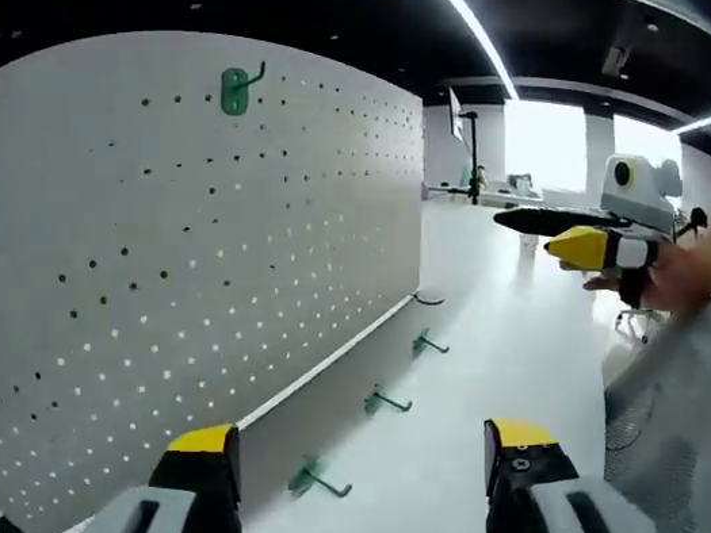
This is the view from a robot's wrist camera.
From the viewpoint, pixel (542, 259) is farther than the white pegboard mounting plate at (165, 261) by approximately 554 mm.
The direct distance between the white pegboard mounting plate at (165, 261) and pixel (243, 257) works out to 70 mm.
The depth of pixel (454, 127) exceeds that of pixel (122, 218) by 1613 mm.
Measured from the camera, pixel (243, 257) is 233 mm away.
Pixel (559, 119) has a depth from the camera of 3756 mm.
